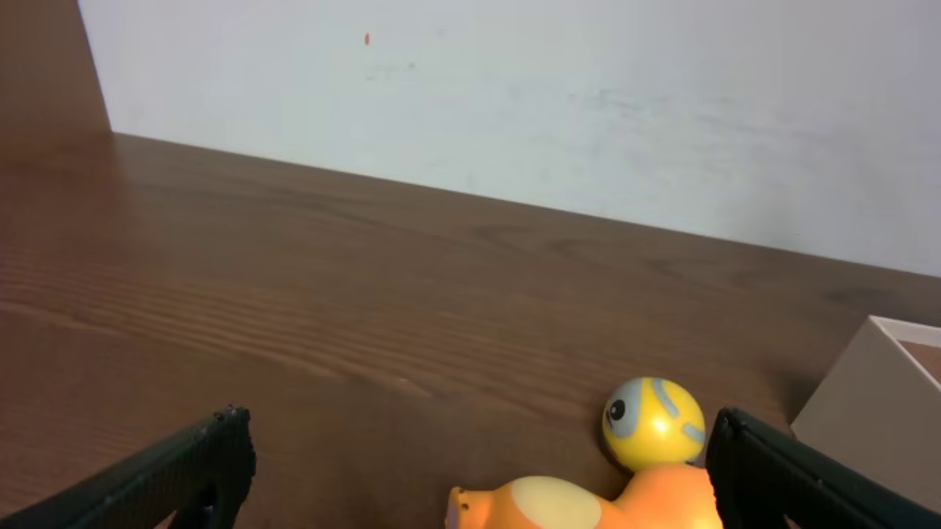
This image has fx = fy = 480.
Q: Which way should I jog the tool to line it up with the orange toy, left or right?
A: right
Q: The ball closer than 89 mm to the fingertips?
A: no
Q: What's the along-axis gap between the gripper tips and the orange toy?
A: 74 mm
